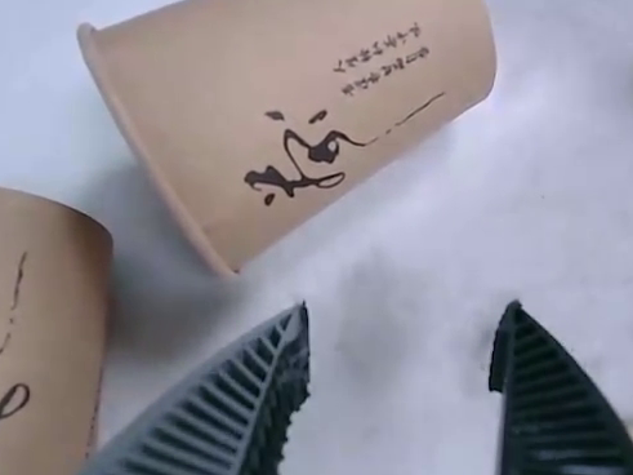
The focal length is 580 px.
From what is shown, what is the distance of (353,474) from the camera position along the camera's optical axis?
0.512 feet

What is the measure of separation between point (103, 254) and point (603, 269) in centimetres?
13.3

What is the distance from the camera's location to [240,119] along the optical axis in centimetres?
11.9

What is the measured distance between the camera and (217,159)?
4.66 inches

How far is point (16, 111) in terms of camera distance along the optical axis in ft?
0.733

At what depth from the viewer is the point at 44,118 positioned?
0.219 m

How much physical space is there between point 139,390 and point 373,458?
2.90 inches

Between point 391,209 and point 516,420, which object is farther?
point 391,209

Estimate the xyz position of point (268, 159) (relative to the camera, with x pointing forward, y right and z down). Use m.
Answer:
(0.123, -0.010, -0.016)

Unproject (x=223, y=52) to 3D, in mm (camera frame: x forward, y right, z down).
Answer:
(119, -19, -38)

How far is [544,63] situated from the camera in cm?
16.9

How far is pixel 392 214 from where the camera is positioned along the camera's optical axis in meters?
0.171

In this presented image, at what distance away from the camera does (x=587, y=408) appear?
91 millimetres

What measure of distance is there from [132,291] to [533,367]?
131 mm

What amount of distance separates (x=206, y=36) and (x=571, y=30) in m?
0.111

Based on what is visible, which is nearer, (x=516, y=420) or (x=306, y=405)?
(x=516, y=420)

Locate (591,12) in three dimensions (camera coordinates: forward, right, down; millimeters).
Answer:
(168, 81, -67)

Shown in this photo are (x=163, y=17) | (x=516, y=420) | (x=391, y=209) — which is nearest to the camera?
(x=516, y=420)

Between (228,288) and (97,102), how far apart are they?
90mm

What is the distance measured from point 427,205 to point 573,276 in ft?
0.143

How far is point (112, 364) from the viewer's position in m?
0.185

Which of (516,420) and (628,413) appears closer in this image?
(516,420)

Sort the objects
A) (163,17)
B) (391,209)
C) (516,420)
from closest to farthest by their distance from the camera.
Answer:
(516,420) < (163,17) < (391,209)
